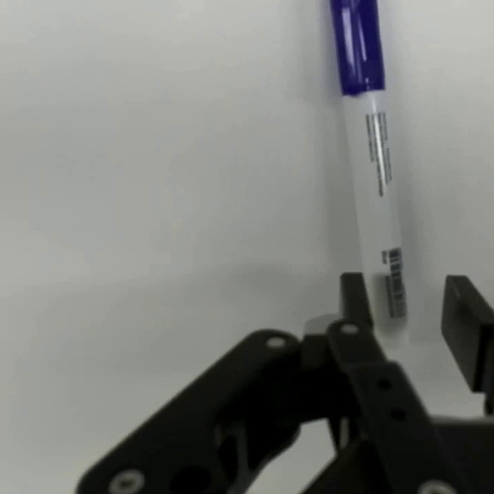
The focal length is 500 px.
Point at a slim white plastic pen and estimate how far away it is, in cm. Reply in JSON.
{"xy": [373, 172], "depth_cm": 18.0}
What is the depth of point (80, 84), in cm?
17.9
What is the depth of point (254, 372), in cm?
10.8
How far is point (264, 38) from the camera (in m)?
0.179
